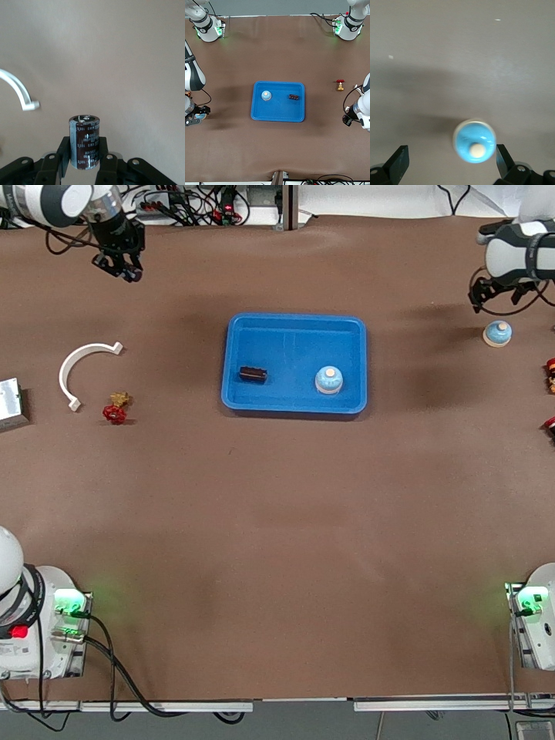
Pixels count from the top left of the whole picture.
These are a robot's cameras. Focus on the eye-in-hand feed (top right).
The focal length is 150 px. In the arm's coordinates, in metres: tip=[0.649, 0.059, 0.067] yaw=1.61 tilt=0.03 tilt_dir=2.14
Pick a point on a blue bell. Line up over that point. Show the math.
Blue bell: at (475, 141)
Spot straight below the gripper: (453, 126)
Error right in the picture: about 0.030 m
Error up in the picture: about -0.009 m
Picture right, in the arm's axes = (cos(yaw), sin(yaw)) = (cos(1.61), sin(1.61)) = (-0.039, 0.999)
Picture up, in the arm's axes = (-sin(yaw), cos(yaw)) = (-0.999, -0.039)
Move = error right * picture right + error up * picture up = 0.030 * (-0.039, 0.999) + (-0.009) * (-0.999, -0.039) = (0.008, 0.030) m
Target = tip + move = (0.649, 0.059) + (0.008, 0.030) = (0.657, 0.089) m
Length of the move = sqrt(0.008^2 + 0.030^2) = 0.031 m
Lined up before the move (within 0.02 m)? 0.031 >= 0.02, so no
